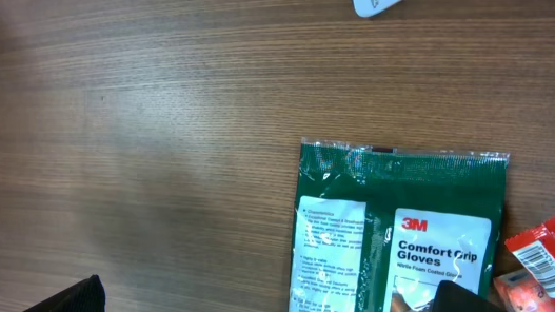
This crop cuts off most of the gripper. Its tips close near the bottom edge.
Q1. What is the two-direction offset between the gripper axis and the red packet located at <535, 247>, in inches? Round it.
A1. Go 6 inches right and 2 inches down.

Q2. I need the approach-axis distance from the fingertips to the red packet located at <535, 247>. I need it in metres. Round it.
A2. Something like 0.09 metres.

